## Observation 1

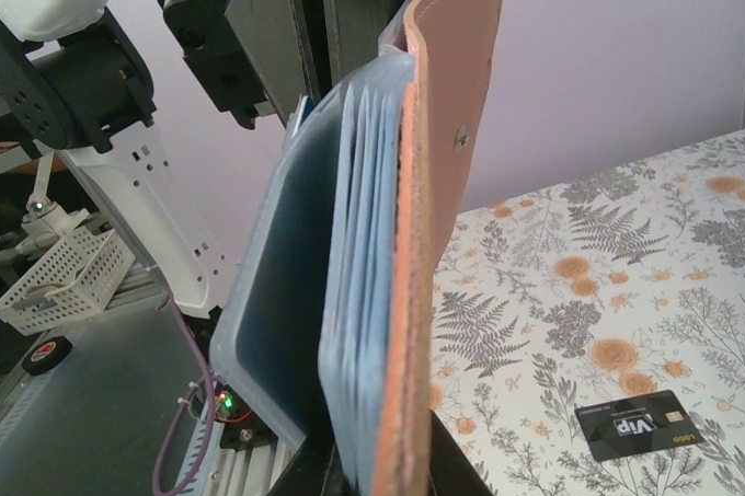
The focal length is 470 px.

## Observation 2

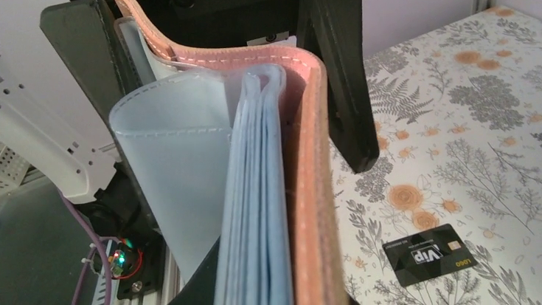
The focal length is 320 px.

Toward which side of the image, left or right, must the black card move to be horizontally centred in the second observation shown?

Left

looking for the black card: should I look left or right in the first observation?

Right

